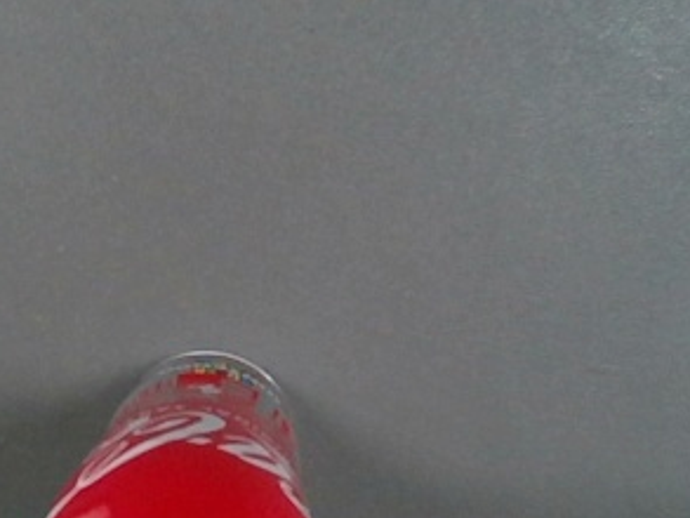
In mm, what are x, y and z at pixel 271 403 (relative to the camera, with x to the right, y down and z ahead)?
(-20, 40, 249)

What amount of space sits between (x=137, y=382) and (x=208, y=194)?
0.193ft

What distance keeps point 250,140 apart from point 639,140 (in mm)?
111

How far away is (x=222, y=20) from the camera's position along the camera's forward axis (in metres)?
0.26

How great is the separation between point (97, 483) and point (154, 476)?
0.01 meters

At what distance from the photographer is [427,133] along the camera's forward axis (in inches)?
10.60

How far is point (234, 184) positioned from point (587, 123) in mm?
102

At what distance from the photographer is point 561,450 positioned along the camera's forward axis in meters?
0.28

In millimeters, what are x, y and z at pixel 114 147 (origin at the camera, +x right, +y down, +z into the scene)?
(-66, -32, 258)

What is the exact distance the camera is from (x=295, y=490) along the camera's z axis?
175mm

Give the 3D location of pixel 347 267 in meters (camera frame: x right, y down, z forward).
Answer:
(0.000, 0.003, 0.268)

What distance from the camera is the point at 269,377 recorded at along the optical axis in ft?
0.87

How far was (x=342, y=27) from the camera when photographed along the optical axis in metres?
0.27

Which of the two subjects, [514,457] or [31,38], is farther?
[514,457]

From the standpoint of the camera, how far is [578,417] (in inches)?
11.00

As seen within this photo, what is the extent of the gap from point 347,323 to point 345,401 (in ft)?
0.08

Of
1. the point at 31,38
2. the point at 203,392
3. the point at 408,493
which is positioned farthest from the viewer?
the point at 408,493

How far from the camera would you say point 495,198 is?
0.895ft

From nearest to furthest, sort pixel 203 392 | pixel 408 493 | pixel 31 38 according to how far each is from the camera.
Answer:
pixel 203 392, pixel 31 38, pixel 408 493

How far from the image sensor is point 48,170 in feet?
0.84

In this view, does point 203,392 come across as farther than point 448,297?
No

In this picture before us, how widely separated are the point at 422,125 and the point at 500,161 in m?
0.03
